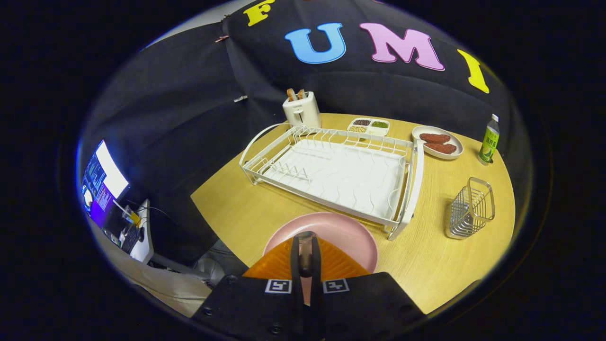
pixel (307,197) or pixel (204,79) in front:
pixel (307,197)
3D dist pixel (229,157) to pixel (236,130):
19 cm
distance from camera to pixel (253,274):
7 cm
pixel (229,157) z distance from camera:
86 cm
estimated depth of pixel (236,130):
83 cm
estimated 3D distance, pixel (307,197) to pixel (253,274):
25 cm
